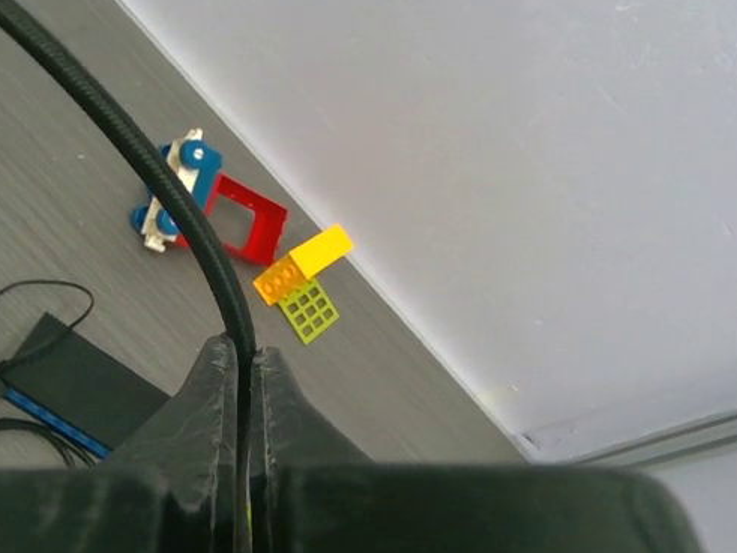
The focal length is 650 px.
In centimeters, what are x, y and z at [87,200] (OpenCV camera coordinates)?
(-25.8, -7.0, 56.5)

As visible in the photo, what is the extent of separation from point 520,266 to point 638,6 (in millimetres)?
280

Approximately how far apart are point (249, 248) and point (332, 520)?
641 mm

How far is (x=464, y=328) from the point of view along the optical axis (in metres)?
0.82

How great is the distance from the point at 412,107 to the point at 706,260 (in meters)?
0.33

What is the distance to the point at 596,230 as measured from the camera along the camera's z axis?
714 millimetres

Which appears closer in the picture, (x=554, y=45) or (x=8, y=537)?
(x=8, y=537)

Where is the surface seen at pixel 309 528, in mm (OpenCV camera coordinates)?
(-3, 13, 33)

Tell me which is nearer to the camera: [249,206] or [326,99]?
[249,206]

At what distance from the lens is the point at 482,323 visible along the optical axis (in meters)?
0.81

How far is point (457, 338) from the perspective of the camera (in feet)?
2.74

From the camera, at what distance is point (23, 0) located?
0.62 m

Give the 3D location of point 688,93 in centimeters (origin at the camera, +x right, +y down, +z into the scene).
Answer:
(27.8, -16.1, 62.6)

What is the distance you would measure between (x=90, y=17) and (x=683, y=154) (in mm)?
622

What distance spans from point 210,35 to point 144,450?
744 mm

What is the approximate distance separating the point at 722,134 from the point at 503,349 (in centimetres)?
32.3

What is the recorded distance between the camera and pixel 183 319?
1.902 feet

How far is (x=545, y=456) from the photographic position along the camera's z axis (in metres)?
0.88

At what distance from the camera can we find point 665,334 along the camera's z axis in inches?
29.35

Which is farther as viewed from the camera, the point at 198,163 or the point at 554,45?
the point at 554,45

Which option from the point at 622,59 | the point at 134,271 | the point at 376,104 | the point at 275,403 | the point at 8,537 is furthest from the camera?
the point at 376,104

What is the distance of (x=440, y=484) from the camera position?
0.116ft

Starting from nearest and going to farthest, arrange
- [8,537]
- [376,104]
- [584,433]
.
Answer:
1. [8,537]
2. [376,104]
3. [584,433]
